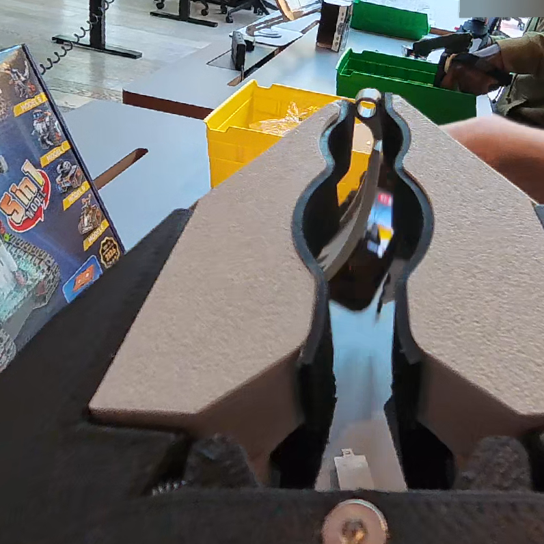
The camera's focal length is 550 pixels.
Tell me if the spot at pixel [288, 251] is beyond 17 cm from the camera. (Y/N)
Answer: N
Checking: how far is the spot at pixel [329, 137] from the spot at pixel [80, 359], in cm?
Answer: 6.1
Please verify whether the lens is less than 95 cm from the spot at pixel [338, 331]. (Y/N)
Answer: Y
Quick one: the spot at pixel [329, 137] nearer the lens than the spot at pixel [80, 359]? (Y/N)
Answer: N
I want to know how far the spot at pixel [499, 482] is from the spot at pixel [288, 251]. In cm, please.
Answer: 4.4
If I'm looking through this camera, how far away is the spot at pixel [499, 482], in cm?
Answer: 6.0
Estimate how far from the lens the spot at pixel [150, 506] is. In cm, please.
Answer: 6.2
